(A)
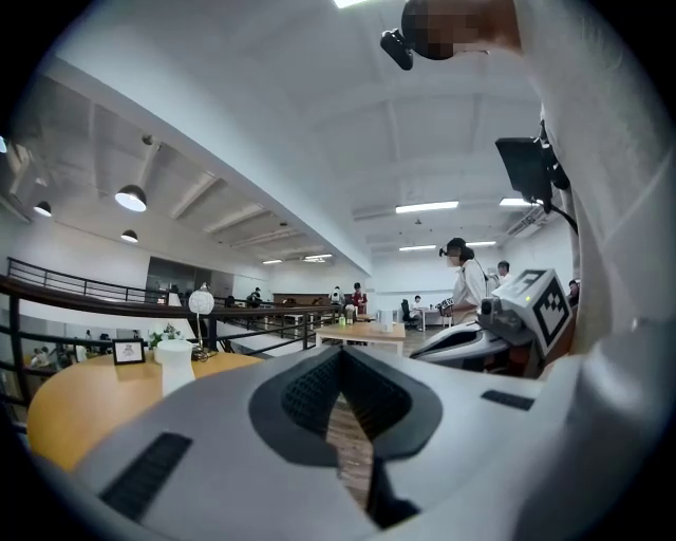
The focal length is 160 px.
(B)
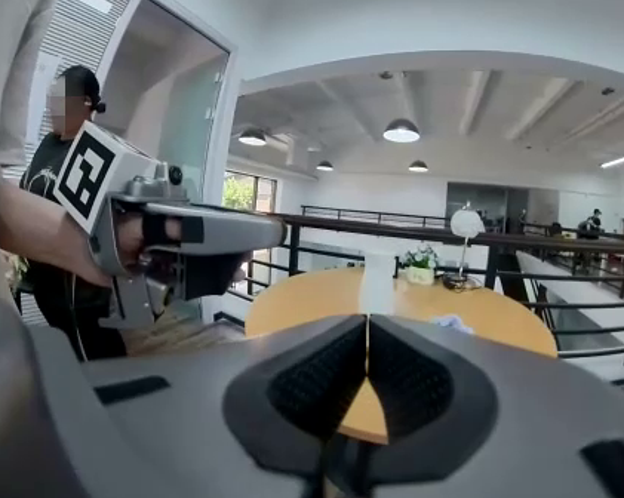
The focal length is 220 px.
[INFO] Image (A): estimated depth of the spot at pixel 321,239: 2.60 m
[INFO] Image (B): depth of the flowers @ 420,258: 0.88 m
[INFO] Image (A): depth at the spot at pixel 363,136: 2.13 m
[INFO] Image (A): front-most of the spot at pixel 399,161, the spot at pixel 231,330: the spot at pixel 399,161
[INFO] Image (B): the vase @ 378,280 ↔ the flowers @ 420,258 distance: 0.50 m
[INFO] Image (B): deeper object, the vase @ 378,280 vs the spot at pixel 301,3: the spot at pixel 301,3
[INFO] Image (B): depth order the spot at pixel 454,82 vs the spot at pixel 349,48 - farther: the spot at pixel 454,82
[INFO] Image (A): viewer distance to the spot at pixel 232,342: 3.95 m
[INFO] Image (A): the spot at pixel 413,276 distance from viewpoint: 5.68 m
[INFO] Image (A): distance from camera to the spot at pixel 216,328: 0.96 m
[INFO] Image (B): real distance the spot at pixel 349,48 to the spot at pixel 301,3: 0.85 m
